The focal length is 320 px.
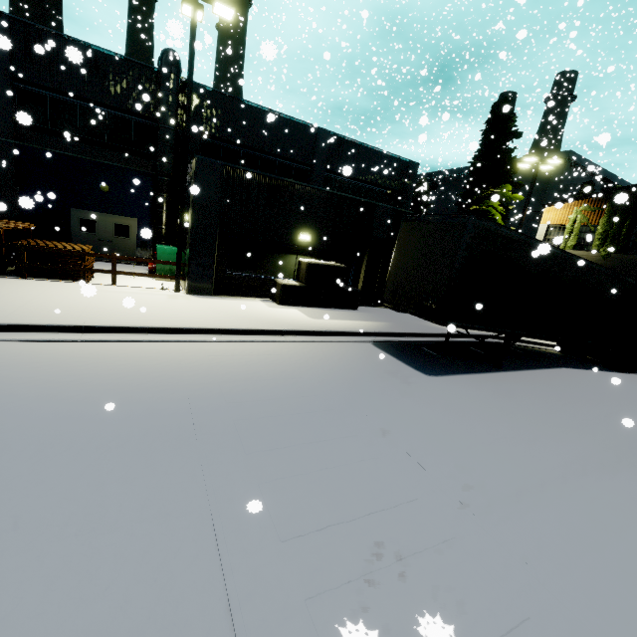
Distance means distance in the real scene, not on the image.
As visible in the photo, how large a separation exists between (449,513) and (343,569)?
64.6 inches

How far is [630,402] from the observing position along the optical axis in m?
9.21

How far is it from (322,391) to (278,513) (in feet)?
10.6

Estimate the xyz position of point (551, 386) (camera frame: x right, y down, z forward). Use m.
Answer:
(6.93, 2.02, 9.45)

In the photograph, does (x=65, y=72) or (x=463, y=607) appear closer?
(x=463, y=607)

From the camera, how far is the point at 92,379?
5.62 metres

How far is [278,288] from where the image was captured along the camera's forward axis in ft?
43.1

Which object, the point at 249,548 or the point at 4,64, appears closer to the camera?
the point at 249,548

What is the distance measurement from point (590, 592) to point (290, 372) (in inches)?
219

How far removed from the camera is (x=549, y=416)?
24.0ft

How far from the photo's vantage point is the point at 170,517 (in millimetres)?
3285

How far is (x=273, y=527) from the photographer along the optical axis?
3.36 m

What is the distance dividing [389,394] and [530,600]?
4.17m

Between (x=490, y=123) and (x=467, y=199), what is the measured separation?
17.4 feet

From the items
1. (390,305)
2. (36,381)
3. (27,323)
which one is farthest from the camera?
(390,305)

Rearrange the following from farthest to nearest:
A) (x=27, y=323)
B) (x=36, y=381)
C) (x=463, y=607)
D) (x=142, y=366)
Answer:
(x=27, y=323) → (x=142, y=366) → (x=36, y=381) → (x=463, y=607)

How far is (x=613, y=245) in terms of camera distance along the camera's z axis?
1720 centimetres

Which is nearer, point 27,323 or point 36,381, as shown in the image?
point 36,381

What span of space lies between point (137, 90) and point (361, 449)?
20431 millimetres

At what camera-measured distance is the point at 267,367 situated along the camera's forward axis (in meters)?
7.41

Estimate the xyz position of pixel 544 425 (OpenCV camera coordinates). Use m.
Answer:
(4.84, 2.29, 6.81)

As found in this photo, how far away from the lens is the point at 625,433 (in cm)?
709

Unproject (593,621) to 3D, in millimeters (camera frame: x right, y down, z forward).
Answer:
(2538, 2795, 2938)
